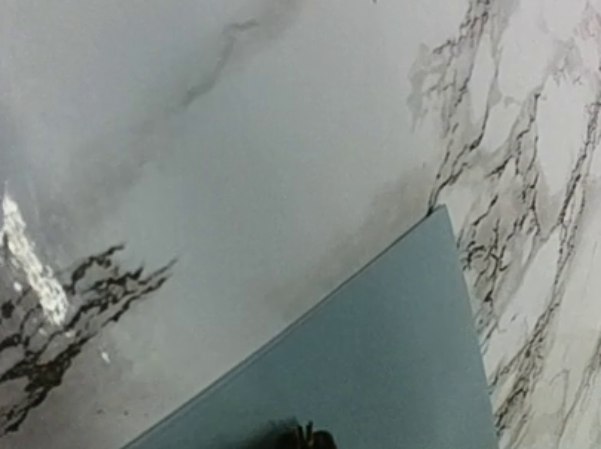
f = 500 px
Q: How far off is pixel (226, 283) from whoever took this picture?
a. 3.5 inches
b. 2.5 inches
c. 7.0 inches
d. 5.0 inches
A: a
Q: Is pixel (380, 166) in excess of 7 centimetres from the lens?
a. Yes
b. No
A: a
